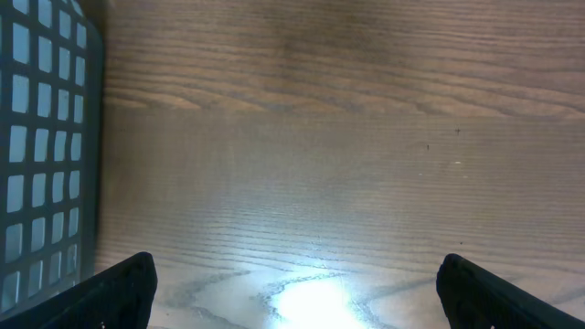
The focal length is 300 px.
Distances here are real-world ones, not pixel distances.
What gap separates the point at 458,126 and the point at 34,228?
0.415 metres

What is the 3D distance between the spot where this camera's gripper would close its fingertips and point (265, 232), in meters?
0.249

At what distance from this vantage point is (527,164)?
330 millimetres

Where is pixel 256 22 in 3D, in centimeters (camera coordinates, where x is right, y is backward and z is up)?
(-4.3, -33.1, 16.0)

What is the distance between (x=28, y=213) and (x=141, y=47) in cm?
20.4

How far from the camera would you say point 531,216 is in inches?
13.05

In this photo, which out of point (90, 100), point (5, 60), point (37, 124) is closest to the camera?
point (5, 60)

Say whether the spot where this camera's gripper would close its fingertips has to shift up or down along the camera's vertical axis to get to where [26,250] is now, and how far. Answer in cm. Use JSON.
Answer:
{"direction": "down", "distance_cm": 3.3}

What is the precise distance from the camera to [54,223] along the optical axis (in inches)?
10.22

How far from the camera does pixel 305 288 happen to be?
33.9 cm

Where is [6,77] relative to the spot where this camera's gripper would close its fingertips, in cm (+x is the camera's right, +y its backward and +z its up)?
(-19.8, -10.8, 9.4)

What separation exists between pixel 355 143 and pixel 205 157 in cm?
17.0

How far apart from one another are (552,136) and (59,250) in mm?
520

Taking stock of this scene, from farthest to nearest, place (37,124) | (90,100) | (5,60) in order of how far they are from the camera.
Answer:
(90,100) → (37,124) → (5,60)

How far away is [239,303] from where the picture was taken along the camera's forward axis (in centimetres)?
34.1

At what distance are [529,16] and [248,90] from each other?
0.324 meters

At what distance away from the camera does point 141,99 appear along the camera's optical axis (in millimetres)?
336

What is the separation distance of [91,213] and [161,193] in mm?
76

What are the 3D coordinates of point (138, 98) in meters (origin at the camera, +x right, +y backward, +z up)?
(-0.178, -0.336, 0.076)

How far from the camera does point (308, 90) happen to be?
1.091 ft

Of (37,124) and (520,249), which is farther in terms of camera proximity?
(520,249)

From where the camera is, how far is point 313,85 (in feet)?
1.090

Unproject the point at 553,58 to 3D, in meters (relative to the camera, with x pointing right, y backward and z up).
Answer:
(0.288, -0.327, 0.118)

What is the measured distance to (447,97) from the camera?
0.330m

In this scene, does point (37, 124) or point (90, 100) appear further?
point (90, 100)

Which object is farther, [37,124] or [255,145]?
[255,145]

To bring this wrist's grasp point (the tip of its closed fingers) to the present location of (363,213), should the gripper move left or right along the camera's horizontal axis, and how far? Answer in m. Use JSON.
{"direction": "right", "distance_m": 0.078}
